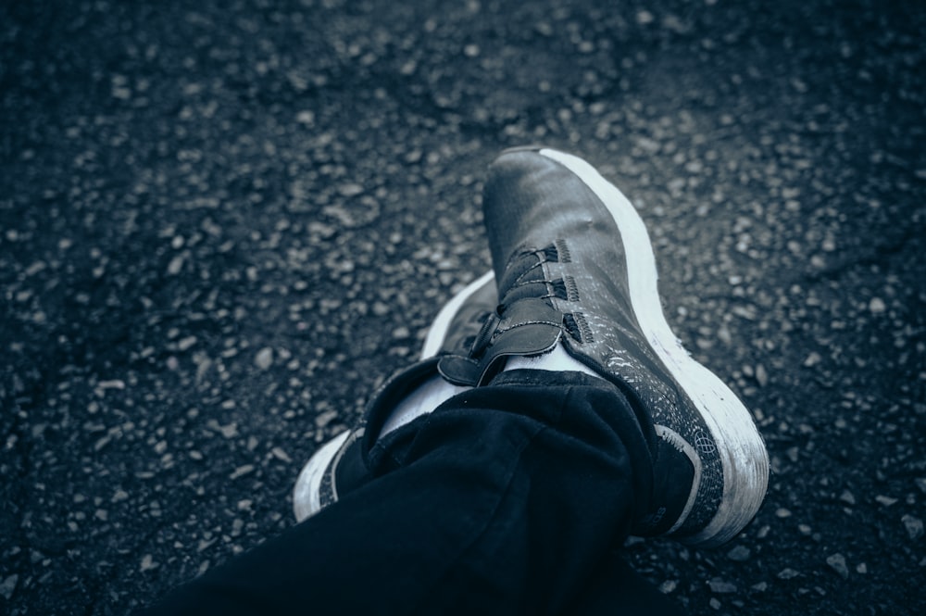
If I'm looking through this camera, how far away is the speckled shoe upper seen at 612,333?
16.3 in
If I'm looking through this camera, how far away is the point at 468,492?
11.9 in
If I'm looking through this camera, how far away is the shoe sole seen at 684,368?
17.7 in
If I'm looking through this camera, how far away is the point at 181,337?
21.5 in
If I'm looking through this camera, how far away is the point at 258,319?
21.9 in
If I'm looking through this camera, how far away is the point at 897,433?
18.9 in
